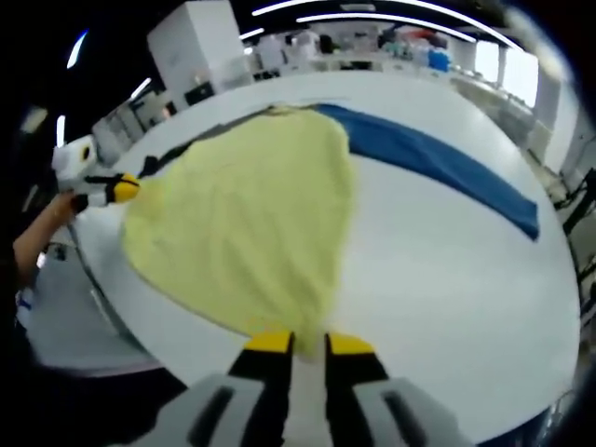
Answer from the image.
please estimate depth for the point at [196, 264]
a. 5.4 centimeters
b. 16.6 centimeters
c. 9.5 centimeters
b
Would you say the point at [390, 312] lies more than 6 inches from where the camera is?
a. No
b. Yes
a
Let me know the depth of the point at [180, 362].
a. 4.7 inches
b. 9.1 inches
a
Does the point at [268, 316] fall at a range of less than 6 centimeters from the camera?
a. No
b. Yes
a
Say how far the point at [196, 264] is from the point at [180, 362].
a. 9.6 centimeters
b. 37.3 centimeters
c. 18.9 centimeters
a
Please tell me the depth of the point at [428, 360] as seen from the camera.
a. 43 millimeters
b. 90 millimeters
b
